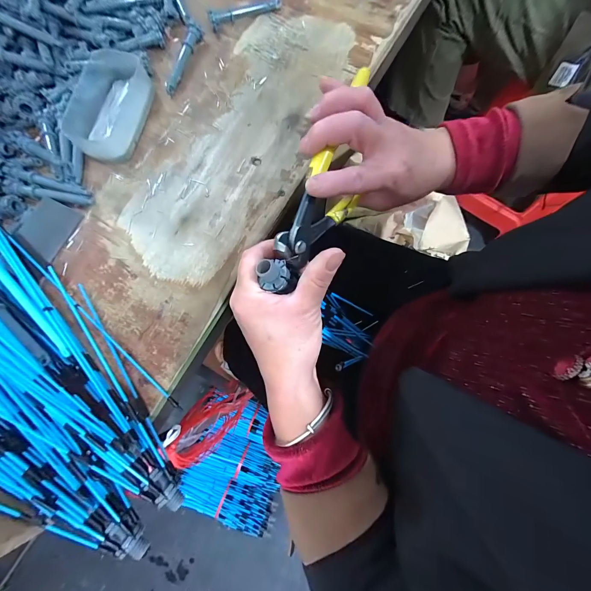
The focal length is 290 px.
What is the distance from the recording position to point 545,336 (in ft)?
0.529

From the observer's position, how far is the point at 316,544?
203 millimetres

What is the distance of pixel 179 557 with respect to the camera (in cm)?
96.0

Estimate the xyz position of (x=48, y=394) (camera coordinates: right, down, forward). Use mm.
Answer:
(-219, 88, 254)

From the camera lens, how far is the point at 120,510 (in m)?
0.244

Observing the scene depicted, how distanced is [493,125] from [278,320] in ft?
0.786

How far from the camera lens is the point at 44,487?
0.741 feet

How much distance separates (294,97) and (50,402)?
410 millimetres

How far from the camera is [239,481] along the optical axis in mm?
901

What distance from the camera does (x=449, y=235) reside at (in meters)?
0.872

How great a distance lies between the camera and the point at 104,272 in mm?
310

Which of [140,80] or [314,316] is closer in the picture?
[314,316]

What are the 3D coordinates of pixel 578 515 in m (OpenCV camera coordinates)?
(0.103, 0.080, 0.105)

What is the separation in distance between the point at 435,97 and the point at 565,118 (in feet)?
2.102

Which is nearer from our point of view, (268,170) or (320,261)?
(320,261)

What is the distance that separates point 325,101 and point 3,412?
0.354 metres

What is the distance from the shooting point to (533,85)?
23.62 inches

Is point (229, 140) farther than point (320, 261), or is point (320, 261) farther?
point (229, 140)

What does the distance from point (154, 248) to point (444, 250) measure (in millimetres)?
794

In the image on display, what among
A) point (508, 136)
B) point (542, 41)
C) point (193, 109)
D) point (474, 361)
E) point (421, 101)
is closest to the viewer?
point (474, 361)

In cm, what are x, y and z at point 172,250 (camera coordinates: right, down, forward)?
(-13.4, -4.9, 31.1)

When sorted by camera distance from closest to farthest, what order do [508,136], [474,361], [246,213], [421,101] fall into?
[474,361] → [508,136] → [246,213] → [421,101]

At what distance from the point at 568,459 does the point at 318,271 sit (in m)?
0.148
